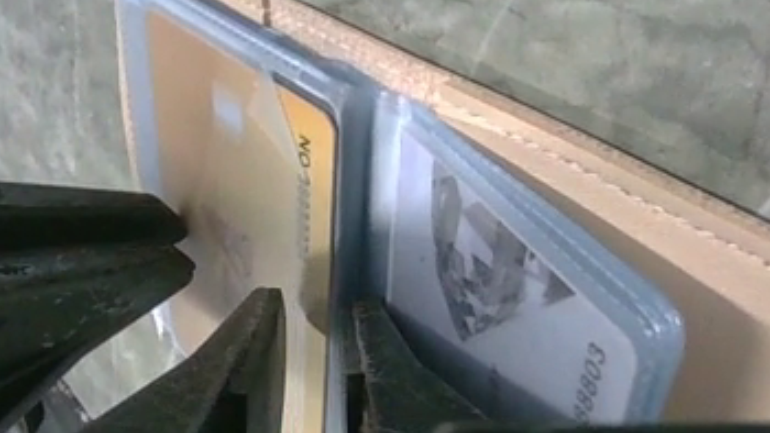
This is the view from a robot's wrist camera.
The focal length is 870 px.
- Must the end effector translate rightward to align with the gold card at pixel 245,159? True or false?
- False.
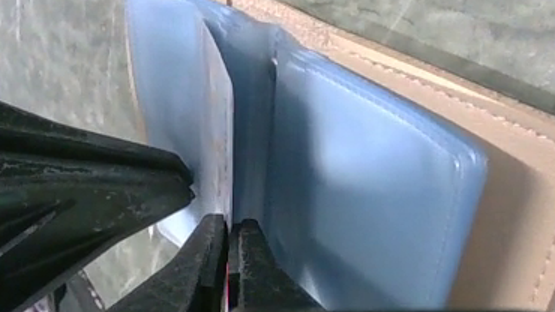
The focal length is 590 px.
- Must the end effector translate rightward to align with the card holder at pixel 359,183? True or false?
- True.
